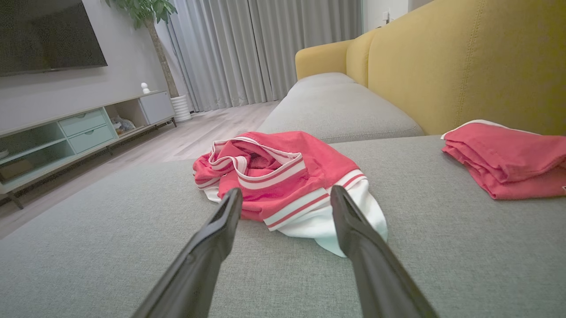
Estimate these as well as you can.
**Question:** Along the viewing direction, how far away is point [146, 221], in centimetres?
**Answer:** 31.6 cm

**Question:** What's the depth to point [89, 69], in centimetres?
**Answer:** 221.4 cm

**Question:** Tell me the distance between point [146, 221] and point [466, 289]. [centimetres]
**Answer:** 37.7 cm

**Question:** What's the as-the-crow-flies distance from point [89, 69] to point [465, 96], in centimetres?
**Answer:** 315.8 cm

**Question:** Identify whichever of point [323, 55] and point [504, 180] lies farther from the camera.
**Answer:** point [323, 55]

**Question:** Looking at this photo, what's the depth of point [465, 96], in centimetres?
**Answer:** 51.4 cm

